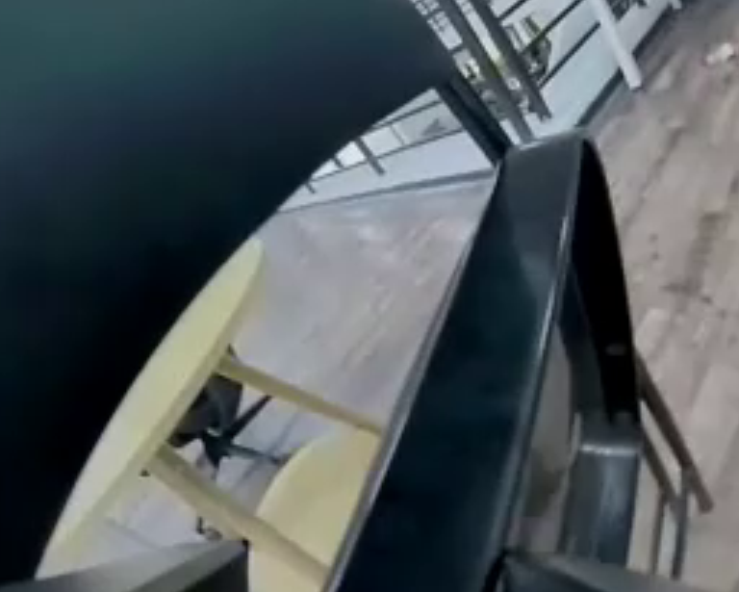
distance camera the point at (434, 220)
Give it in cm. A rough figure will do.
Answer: Approx. 207 cm
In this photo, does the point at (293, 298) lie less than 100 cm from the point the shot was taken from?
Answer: Nope
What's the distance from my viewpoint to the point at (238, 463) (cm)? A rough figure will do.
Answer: Approx. 165 cm
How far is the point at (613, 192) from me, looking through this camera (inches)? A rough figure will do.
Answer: Approx. 53 in
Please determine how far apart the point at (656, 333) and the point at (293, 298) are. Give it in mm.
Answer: Approx. 2094 mm
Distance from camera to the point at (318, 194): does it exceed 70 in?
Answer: Yep
